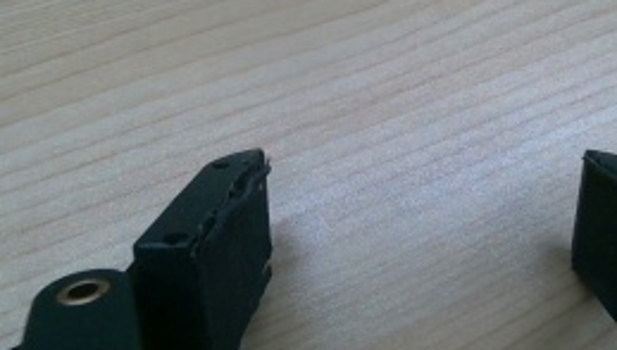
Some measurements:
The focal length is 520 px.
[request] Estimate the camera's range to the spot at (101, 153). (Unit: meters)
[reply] 0.125 meters
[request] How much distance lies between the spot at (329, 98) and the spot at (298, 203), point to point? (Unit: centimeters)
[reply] 2.8 centimeters
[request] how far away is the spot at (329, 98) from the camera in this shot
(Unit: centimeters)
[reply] 12.6 centimeters
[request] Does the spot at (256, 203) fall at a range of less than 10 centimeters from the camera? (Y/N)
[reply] Y
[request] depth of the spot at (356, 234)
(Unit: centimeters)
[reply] 10.9 centimeters
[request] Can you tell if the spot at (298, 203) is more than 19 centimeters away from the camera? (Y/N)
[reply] N
